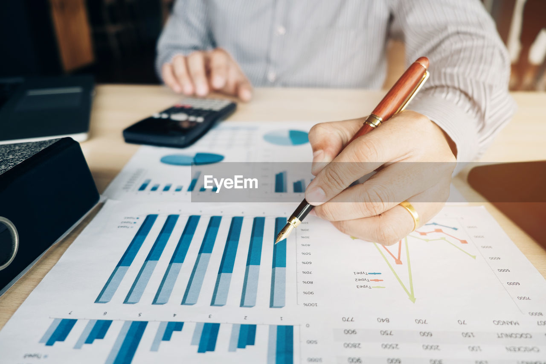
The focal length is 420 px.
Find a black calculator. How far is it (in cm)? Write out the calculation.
Pixel: (180, 123)
Edges: (126, 140), (236, 104)
Apparent size = √((236 - 126)² + (140 - 104)²) = 116 px
True size ≈ 10.1 cm
Distance = focal length × true size / apparent size = 420 × 10.1 / 116 = 36.6 cm
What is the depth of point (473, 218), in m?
0.263
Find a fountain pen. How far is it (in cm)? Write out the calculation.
Pixel: (372, 122)
Edges: (275, 242), (427, 58)
Apparent size = √((427 - 275)² + (242 - 58)²) = 239 px
True size ≈ 14.8 cm
Distance = focal length × true size / apparent size = 420 × 14.8 / 239 = 26.0 cm
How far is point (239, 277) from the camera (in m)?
0.223
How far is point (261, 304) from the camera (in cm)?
20.9
